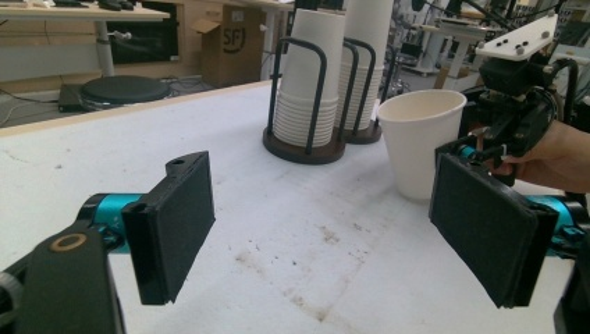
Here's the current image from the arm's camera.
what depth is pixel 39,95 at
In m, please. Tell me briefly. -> It's 1.984m away.
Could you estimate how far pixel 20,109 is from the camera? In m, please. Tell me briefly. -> I'd estimate 1.810m.
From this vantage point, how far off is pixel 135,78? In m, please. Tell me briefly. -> Somewhere near 1.257m.
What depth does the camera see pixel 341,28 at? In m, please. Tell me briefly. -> 0.326m from the camera.
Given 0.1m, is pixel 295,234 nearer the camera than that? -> No.
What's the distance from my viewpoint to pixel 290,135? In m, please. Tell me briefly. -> 0.363m from the camera.
